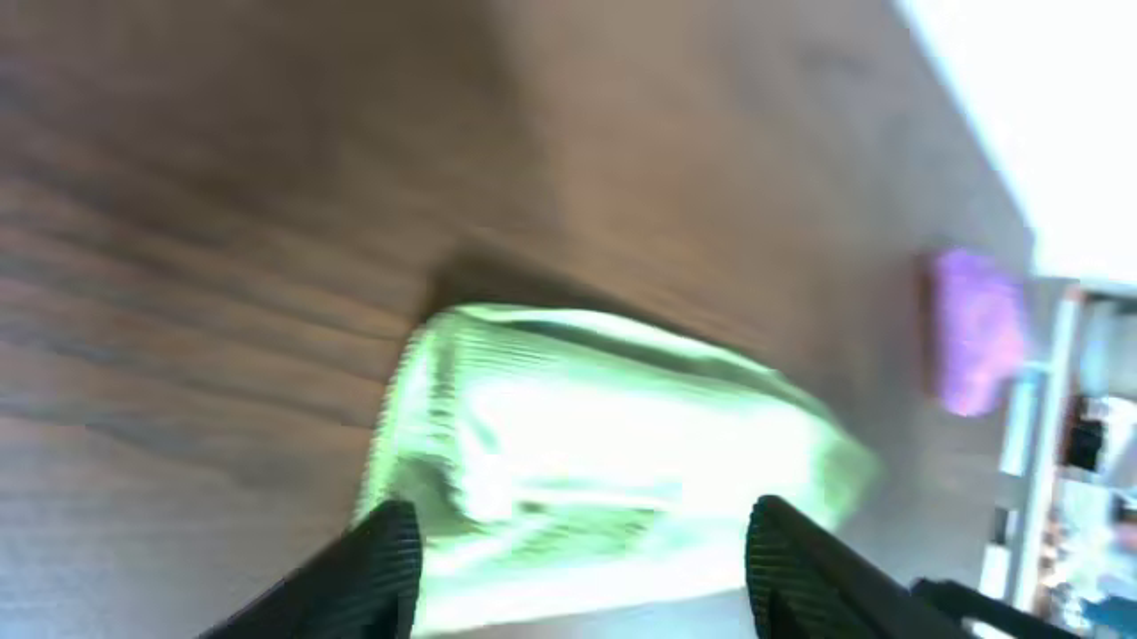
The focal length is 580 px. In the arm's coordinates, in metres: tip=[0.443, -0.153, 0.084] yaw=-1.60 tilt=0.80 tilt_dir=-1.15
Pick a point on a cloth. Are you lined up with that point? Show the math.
Cloth: at (590, 437)
Spot straight below the gripper: (334, 399)
Offset right in the image ≈ 0.087 m
Offset up in the image ≈ -0.026 m
Image right, in the arm's axes = (cos(yaw), sin(yaw)) = (cos(-1.60), sin(-1.60)) = (-0.029, -1.000)
Image up, in the arm's axes = (-sin(yaw), cos(yaw)) = (1.000, -0.029)
Move = offset right × image right + offset up × image up = 0.087 × (-0.029, -1.000) + (-0.026) × (1.000, -0.029) = (-0.029, -0.086) m
Target = tip + move = (0.443, -0.153) + (-0.029, -0.086) = (0.414, -0.239) m
Length of the move = √((-0.029)² + (-0.086)²) = 0.091 m
Lined up (within 0.02 m)? 0.091 ≥ 0.02, so no
